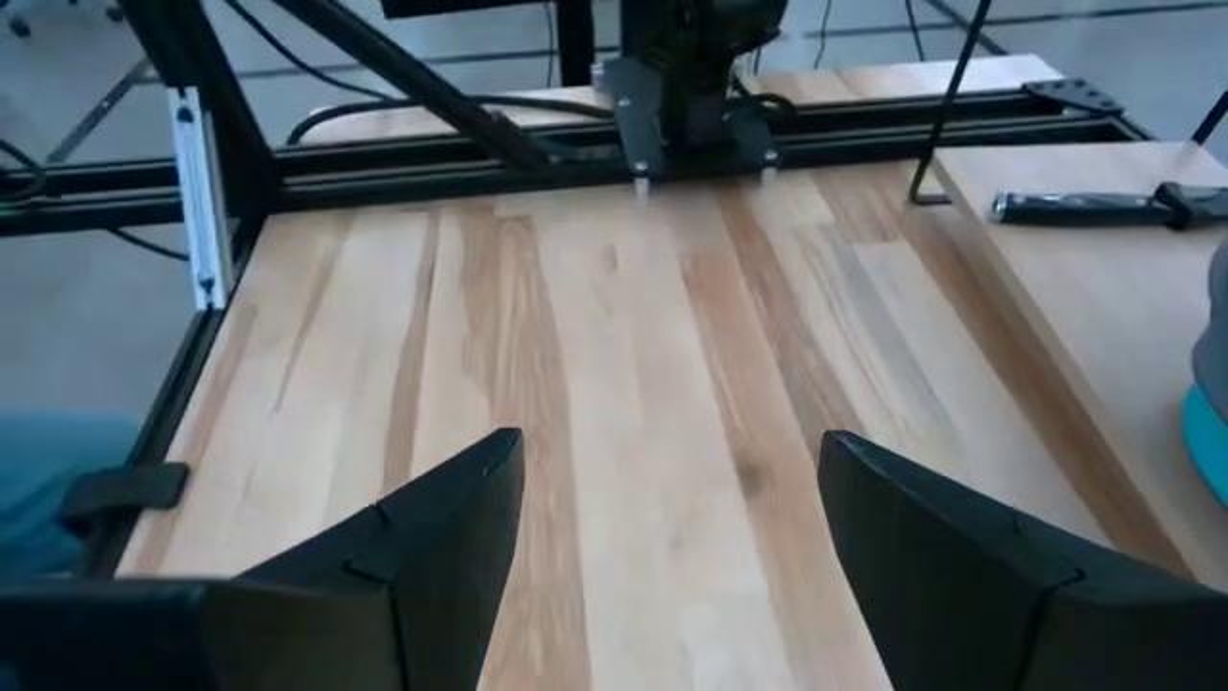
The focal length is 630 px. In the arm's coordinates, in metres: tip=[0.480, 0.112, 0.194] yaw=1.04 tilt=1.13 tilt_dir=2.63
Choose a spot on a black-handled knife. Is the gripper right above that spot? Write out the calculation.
Black-handled knife: pixel (1102, 204)
Where the gripper would land: below the image
Error right in the image ≈ 0.299 m
Error up in the image ≈ 0.285 m
Image right, in the arm's axes = (cos(yaw), sin(yaw)) = (cos(1.04), sin(1.04)) = (0.506, 0.862)
Image up, in the arm's axes = (-sin(yaw), cos(yaw)) = (-0.862, 0.506)
Move = error right × image right + error up × image up = 0.299 × (0.506, 0.862) + 0.285 × (-0.862, 0.506) = (-0.094, 0.402) m
New position = tip + move = (0.480, 0.112) + (-0.094, 0.402) = (0.386, 0.514) m
Distance to move = √((-0.094)² + 0.402²) = 0.413 m
Lined up (within 0.02 m)? 0.413 ≥ 0.02, so no
